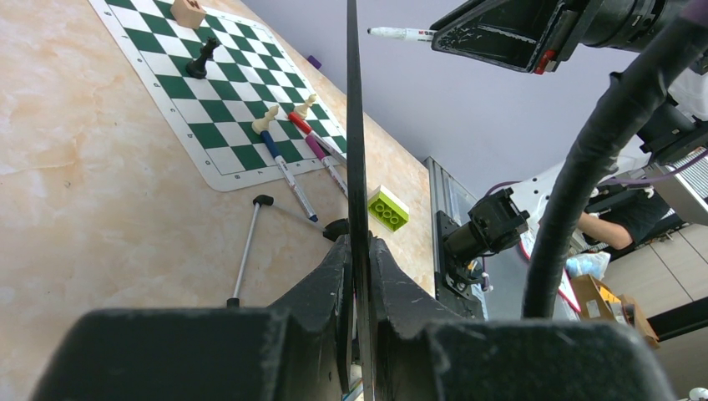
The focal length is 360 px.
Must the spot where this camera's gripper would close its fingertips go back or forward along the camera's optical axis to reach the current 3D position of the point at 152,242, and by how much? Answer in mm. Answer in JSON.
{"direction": "forward", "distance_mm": 152}

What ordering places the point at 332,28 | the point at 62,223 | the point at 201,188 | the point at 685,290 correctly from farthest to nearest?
the point at 685,290, the point at 332,28, the point at 201,188, the point at 62,223

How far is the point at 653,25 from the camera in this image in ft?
0.896

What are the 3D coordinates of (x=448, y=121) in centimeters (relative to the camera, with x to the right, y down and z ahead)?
(21.2, -18.8, 86.0)

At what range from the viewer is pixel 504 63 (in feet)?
0.953

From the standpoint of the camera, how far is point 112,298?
25.7 cm

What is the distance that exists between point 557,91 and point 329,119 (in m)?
0.512

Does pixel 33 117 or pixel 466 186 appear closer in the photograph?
pixel 33 117

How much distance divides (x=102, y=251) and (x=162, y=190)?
8.2 cm

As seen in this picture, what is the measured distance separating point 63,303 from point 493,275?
0.711 m

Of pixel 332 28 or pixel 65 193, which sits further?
pixel 332 28

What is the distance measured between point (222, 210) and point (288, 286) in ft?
0.341

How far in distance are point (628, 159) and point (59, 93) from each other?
2.231 feet

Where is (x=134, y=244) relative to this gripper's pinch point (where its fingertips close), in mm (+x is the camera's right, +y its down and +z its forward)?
(-183, 16, 141)

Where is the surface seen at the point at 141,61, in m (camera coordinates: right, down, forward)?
(-0.254, -0.162, 0.416)

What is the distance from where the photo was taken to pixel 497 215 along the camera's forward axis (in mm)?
581

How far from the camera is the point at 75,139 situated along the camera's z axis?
0.307 metres

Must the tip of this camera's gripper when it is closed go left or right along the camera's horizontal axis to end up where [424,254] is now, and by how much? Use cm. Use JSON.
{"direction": "right", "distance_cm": 10.9}

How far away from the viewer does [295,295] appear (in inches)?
3.46

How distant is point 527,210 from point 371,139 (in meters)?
0.329

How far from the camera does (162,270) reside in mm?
293

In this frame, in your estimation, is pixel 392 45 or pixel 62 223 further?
pixel 392 45

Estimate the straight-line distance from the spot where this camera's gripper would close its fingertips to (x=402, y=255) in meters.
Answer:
0.424

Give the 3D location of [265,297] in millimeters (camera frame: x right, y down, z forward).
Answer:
(-91, 93, 346)

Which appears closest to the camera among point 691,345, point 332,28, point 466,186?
point 332,28

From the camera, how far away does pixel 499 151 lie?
88.9cm

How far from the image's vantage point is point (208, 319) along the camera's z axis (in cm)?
3.4
